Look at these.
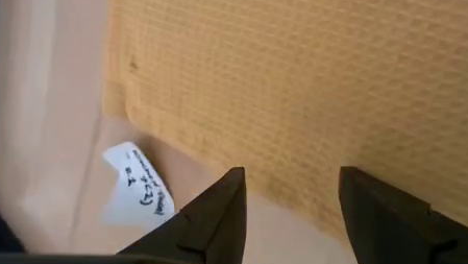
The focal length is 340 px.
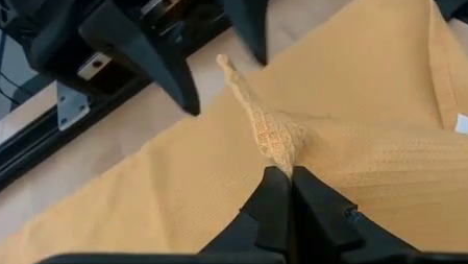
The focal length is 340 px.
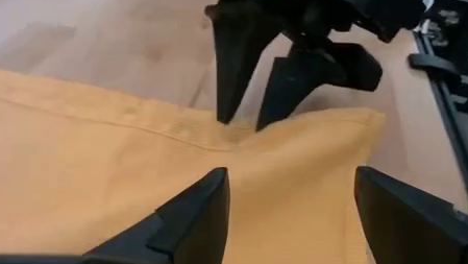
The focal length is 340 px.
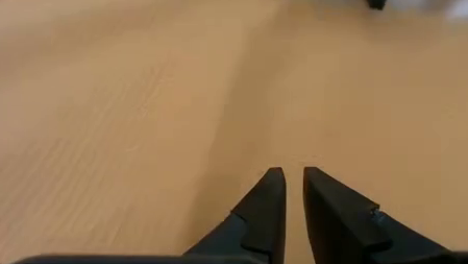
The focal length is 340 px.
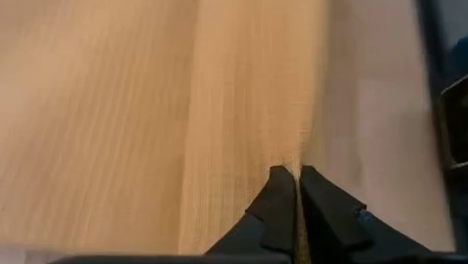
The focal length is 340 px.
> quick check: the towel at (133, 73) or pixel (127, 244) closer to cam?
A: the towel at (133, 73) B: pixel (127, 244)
B
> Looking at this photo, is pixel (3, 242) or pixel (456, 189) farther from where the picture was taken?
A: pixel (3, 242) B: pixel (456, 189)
B
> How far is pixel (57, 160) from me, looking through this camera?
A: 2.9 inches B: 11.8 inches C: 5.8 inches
C
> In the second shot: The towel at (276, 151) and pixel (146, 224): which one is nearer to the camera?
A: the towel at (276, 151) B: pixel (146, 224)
A
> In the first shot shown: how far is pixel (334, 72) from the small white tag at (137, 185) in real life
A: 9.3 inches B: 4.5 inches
B
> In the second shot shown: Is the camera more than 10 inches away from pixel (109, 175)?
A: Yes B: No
A
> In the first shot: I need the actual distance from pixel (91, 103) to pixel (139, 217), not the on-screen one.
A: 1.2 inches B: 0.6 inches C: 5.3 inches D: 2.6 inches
D
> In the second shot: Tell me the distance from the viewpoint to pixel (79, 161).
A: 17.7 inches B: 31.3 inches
A
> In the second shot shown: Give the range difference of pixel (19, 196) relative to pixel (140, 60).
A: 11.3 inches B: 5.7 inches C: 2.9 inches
A
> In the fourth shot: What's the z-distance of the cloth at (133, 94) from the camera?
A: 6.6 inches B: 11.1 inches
A
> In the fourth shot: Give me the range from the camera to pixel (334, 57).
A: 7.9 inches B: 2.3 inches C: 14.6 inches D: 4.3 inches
A
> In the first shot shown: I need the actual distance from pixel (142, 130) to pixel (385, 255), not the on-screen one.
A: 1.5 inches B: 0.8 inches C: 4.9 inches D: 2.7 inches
C
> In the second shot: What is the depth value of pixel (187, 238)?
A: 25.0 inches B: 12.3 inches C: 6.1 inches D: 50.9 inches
B
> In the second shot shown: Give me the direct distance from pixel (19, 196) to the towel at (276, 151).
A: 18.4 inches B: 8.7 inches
A
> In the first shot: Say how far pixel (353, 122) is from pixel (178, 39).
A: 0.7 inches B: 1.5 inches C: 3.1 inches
C
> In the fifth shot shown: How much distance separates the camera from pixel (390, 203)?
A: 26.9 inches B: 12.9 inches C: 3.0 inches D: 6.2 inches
D
